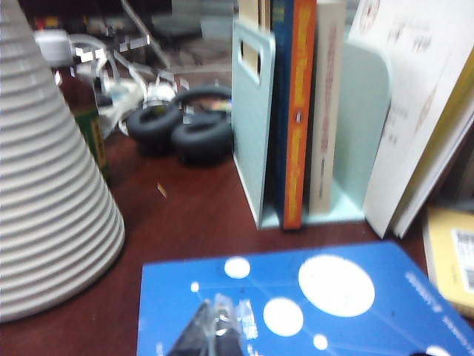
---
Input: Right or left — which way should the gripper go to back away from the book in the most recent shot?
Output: left
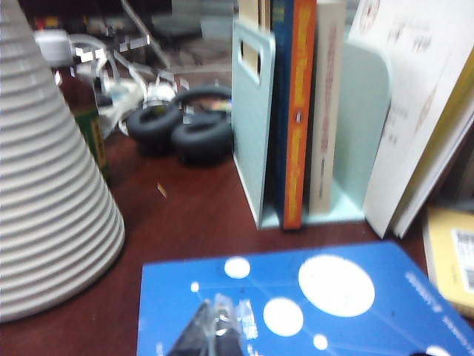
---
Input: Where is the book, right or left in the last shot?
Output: right
